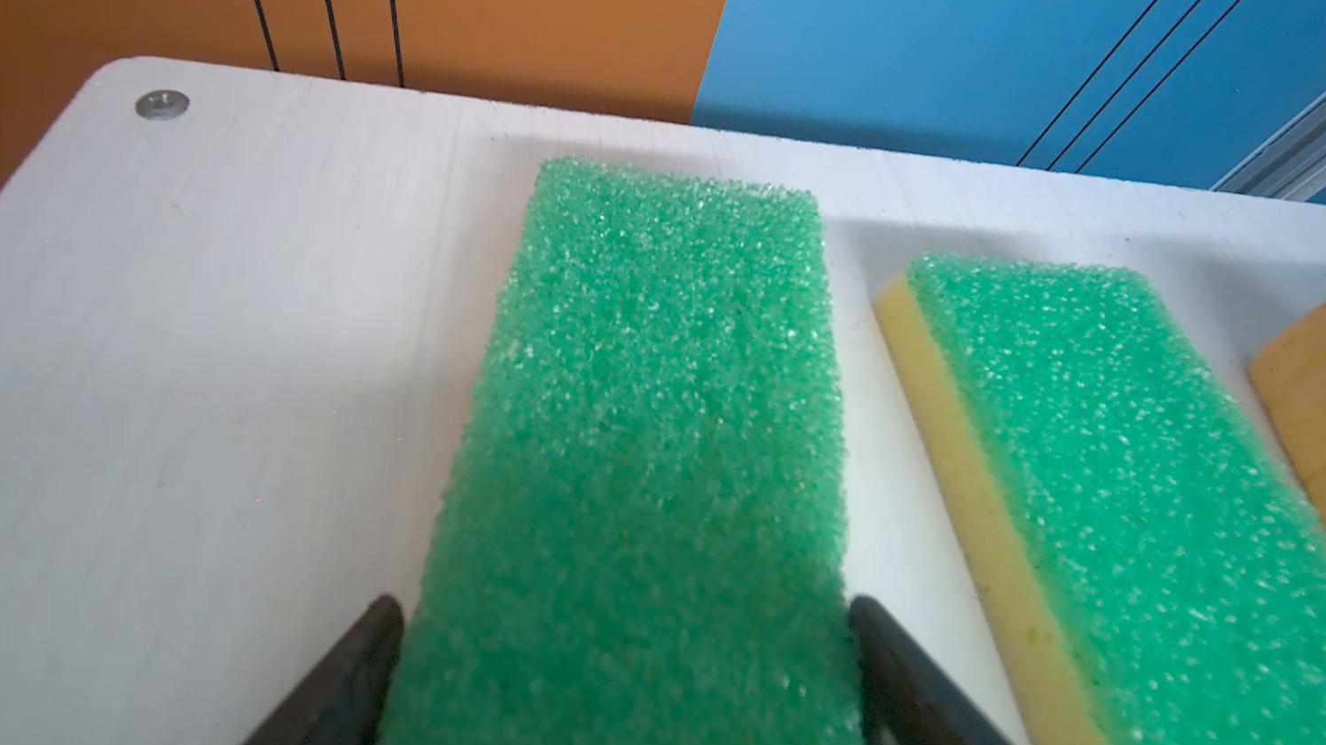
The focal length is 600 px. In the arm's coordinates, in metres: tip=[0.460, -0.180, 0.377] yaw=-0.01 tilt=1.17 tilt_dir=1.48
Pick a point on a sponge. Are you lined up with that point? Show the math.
Sponge: pixel (1215, 678)
Where the gripper would land if lowered straight down: (606, 656)
Gap right in the image: about 0.100 m
Gap up in the image: about -0.004 m
Image right, in the arm's axes = (cos(yaw), sin(yaw)) = (cos(-0.01), sin(-0.01)) = (1.000, -0.010)
Image up, in the arm's axes = (-sin(yaw), cos(yaw)) = (0.010, 1.000)
Move = gap right * image right + gap up * image up = 0.100 * (1.000, -0.010) + (-0.004) * (0.010, 1.000) = (0.100, -0.005) m
New position = tip + move = (0.460, -0.180) + (0.100, -0.005) = (0.560, -0.185) m
Length of the move = sqrt(0.100^2 + (-0.005)^2) = 0.100 m
Lined up (within 0.02 m)? 0.100 >= 0.02, so no
